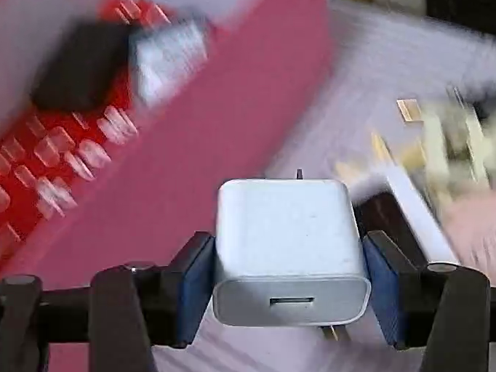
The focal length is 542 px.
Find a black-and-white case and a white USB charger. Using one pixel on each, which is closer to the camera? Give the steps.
Black-and-white case: pixel (403, 209), depth ≈ 26.6 cm
White USB charger: pixel (289, 252), depth ≈ 12.9 cm
Compare the depths: 12.9 < 26.6
Closer: white USB charger
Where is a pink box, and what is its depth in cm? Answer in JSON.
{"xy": [177, 144], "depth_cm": 24.7}
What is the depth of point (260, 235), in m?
0.13
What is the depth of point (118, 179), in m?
0.22
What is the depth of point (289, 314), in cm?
13.0
